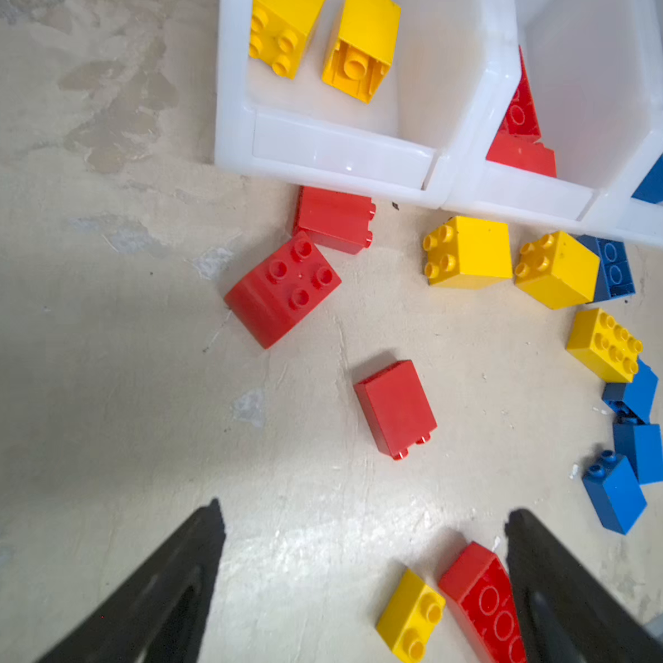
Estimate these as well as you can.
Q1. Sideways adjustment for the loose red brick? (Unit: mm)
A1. Right 13 mm.

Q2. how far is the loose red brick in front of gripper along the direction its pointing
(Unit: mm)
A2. 93 mm.

